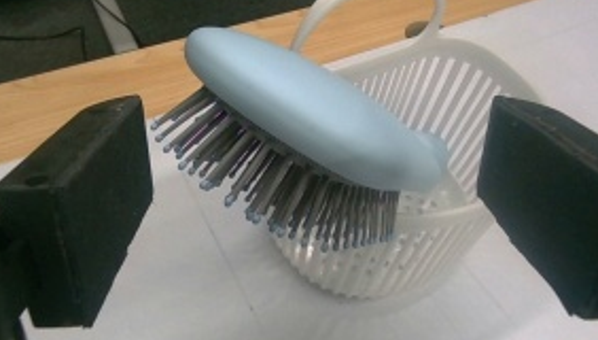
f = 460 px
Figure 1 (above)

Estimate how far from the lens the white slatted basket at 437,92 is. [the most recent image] 10.6 in
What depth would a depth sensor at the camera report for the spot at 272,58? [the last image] 4.2 in
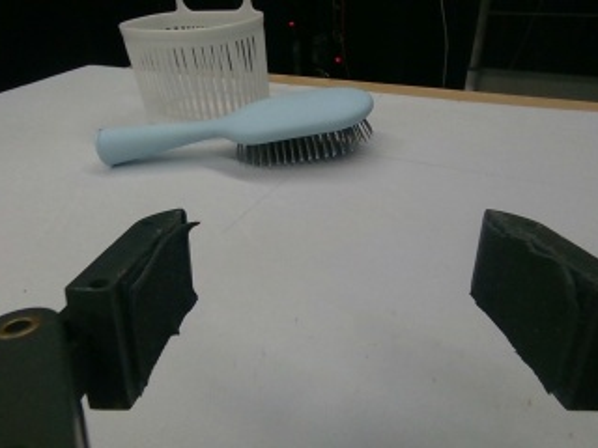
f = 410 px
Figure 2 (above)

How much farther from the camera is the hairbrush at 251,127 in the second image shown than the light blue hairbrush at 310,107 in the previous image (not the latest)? 8.0 in
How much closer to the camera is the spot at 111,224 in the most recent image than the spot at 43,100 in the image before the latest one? 2.9 in
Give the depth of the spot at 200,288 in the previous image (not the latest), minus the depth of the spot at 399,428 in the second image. 4.0 in
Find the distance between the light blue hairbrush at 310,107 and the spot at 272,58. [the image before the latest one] 0.7 in
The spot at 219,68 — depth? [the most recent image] 13.5 in
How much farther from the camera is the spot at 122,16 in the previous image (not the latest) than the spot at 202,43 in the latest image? 43.3 in
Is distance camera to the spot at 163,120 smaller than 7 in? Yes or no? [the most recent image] no
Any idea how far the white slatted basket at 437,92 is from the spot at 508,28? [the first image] 8.4 in
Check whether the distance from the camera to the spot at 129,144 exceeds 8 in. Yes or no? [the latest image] yes
